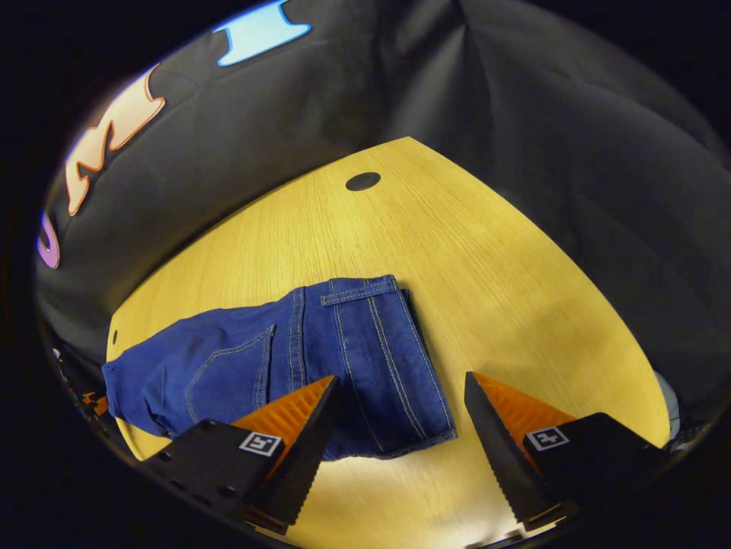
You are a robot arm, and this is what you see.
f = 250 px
Could you figure out which of the spot at <327, 261> and the jeans seen at <295, 358> is farther away?
Answer:
Of the pair the spot at <327, 261> and the jeans seen at <295, 358>, the one farther out is the spot at <327, 261>.
The table seen at <523, 305> and the spot at <285, 433>: which of them is farther from the lens?
Answer:
Of the table seen at <523, 305> and the spot at <285, 433>, the more distant from the viewpoint is the table seen at <523, 305>.
Give the depth of the spot at <589, 384> relative to the camera.
Answer:
The spot at <589, 384> is at a depth of 108 mm.
Who is nearer to the camera, the spot at <511, 339> or the spot at <480, 195>?
Answer:
Out of the spot at <511, 339> and the spot at <480, 195>, closest to the camera is the spot at <511, 339>.
Is the spot at <209, 254> more in the foreground than the spot at <387, 357>?
Answer:
nope
